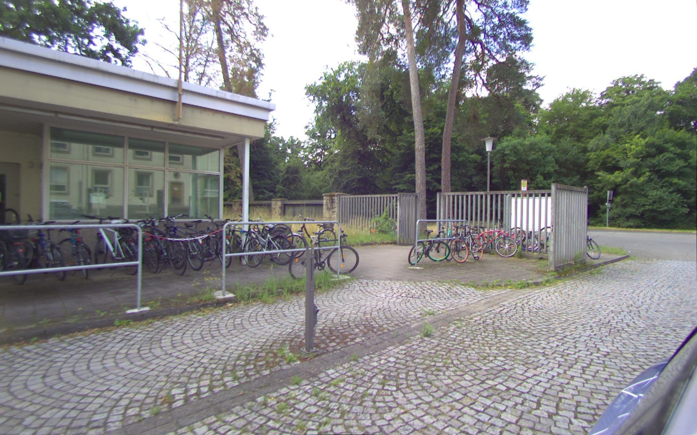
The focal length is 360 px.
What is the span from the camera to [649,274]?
9357 mm

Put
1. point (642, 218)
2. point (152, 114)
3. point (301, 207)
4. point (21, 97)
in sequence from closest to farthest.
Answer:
point (21, 97) → point (152, 114) → point (301, 207) → point (642, 218)

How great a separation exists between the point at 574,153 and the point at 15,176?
53562 millimetres

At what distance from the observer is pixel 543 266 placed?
31.2ft

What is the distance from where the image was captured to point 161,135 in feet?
29.2

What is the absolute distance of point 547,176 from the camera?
49.2 m

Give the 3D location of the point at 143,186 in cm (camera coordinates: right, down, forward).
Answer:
(-703, -89, 1268)

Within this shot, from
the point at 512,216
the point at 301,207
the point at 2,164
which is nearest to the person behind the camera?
the point at 2,164

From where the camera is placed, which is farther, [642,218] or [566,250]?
[642,218]

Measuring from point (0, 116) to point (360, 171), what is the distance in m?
37.5

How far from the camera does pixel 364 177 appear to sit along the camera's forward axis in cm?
4636

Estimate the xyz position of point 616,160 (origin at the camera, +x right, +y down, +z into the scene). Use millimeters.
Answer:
(31624, -5867, 41768)

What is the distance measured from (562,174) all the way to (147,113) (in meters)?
52.9

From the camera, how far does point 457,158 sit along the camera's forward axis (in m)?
42.6

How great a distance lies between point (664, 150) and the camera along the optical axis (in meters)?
41.3

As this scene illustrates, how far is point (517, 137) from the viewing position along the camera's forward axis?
45562mm

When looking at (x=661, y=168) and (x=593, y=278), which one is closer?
(x=593, y=278)

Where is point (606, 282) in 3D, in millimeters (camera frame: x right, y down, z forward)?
(5995, 1519, 8215)

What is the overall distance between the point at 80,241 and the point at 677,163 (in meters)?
51.9

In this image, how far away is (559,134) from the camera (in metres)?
54.9

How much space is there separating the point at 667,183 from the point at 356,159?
35232 millimetres

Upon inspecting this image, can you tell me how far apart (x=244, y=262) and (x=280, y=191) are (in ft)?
134

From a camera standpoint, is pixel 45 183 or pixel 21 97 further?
pixel 45 183
